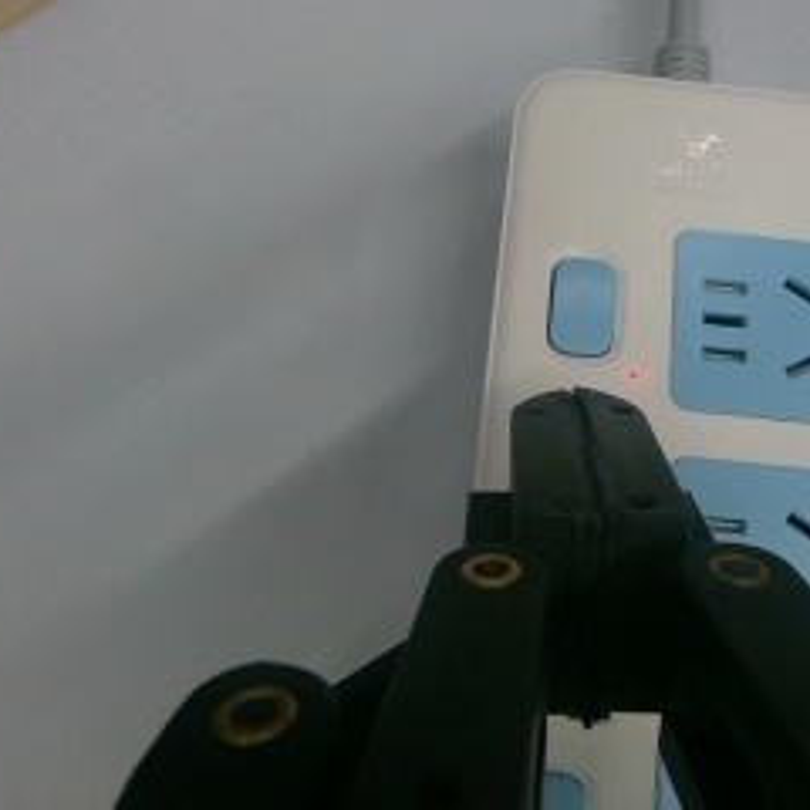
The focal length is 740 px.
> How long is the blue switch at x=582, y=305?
About 17 mm
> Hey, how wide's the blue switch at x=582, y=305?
About 11 mm
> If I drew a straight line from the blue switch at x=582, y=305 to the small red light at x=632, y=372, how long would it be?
About 15 mm
